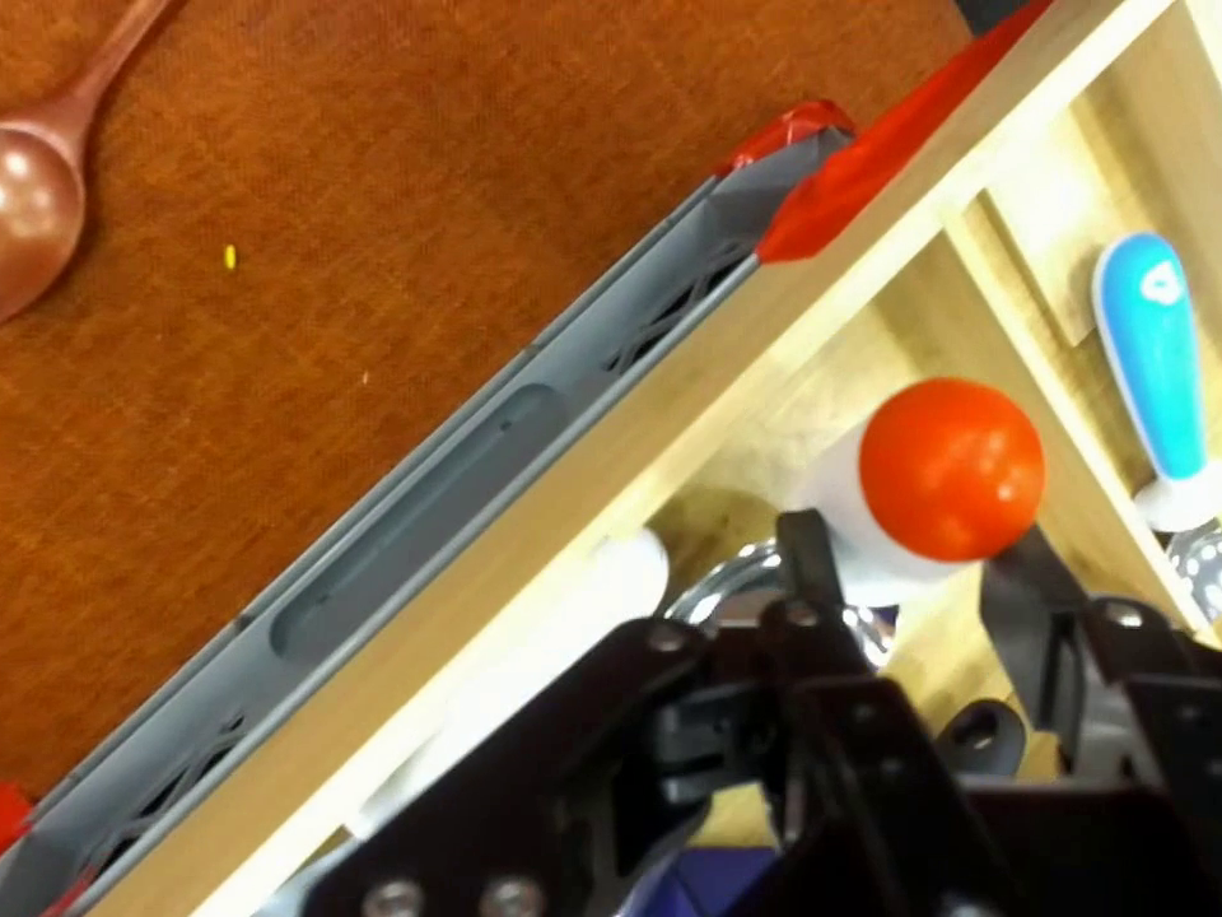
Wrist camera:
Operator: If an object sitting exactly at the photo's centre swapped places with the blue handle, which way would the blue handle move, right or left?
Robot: Left.
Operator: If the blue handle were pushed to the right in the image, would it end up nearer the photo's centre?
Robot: No.
